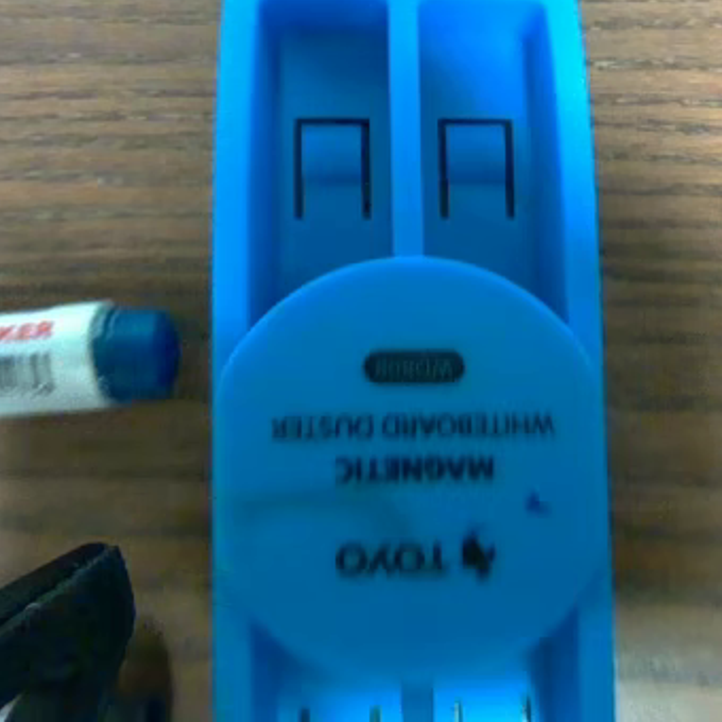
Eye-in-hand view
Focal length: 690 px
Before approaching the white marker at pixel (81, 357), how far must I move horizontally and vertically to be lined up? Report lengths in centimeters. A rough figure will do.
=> 5 left and 3 up
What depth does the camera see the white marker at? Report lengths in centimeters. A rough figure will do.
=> 10
